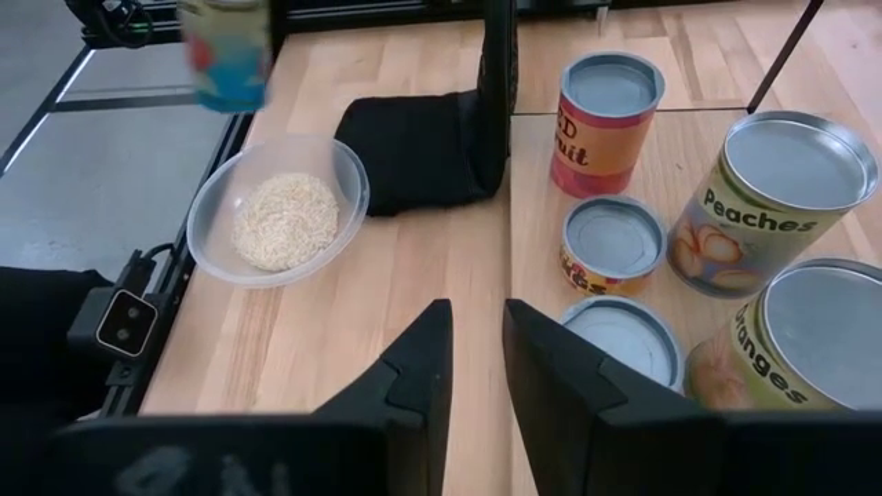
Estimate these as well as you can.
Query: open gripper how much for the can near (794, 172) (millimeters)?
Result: 66 millimeters
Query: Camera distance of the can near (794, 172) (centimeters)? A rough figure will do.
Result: 22 centimeters
